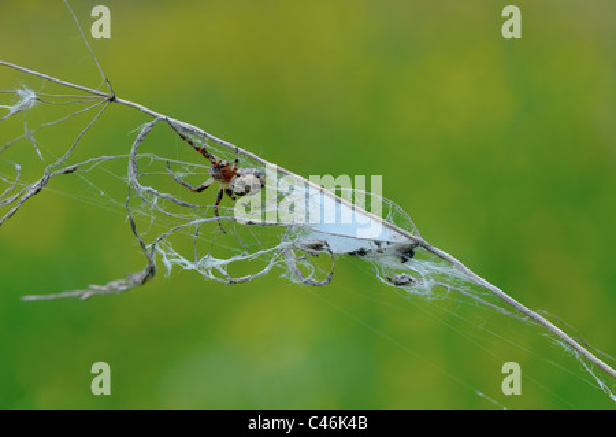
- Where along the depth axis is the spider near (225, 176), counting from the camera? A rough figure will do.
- It's about 19 centimeters away.
